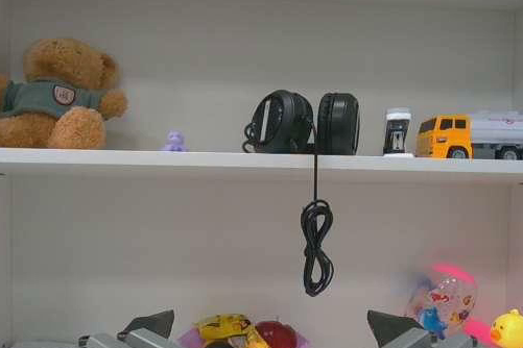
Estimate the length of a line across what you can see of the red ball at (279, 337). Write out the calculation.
Actual size ≈ 5.5 cm
Opposite edges: (262, 337), (295, 337)
Size in pixels = 295 - 262 = 33 px
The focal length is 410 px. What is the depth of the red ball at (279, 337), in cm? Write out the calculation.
Distance from the camera = focal length × actual size / size in pixels = 410 × 5.5 / 33 = 68.3 cm
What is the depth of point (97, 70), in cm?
68.2
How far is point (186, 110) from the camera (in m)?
0.760
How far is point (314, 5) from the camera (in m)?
0.766
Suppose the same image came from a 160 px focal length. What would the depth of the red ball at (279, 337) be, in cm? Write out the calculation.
Distance from the camera = focal length × actual size / size in pixels = 160 × 5.5 / 33 = 26.7 cm
